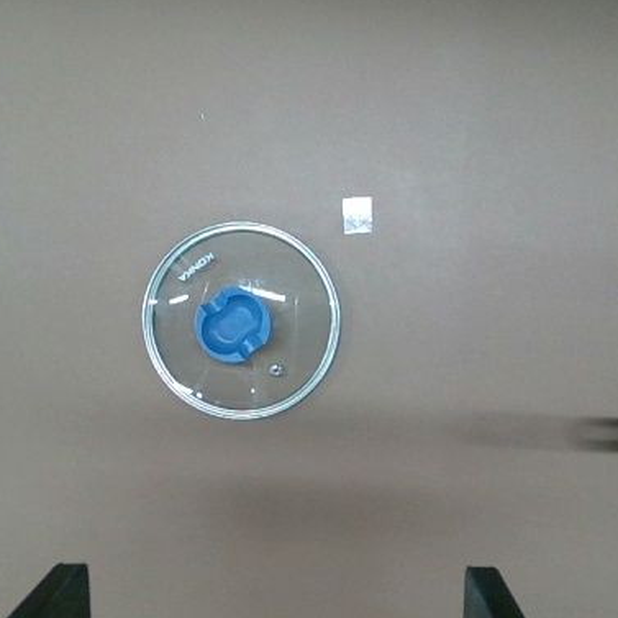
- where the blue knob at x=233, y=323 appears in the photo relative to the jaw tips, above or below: Above
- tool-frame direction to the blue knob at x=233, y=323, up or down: Up
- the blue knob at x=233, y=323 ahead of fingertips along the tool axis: 0.352m
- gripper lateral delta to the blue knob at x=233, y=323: Left by 0.060m
